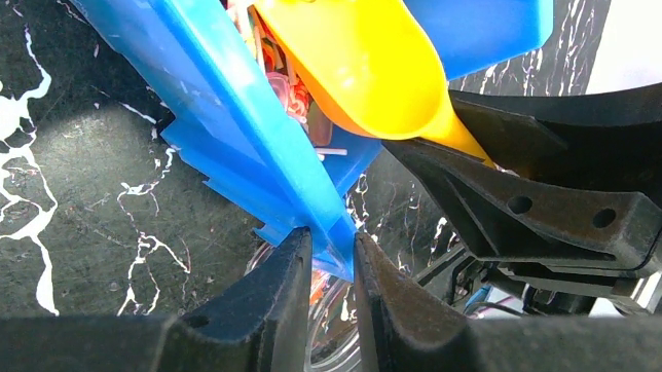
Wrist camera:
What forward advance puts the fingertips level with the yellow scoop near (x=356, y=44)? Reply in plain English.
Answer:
To be level with the yellow scoop near (x=356, y=44), the gripper must still advance 3.7 in.
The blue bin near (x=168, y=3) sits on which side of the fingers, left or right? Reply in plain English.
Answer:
In this image, the blue bin near (x=168, y=3) sits on the gripper's left.
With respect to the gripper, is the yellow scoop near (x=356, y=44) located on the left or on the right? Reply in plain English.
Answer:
To line up with the yellow scoop near (x=356, y=44), the gripper must shift right.
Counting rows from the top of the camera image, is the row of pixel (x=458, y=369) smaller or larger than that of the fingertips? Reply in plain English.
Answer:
The row number is larger for pixel (x=458, y=369).
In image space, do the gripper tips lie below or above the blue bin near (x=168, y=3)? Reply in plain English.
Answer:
In the camera image, the gripper tips are below the blue bin near (x=168, y=3).
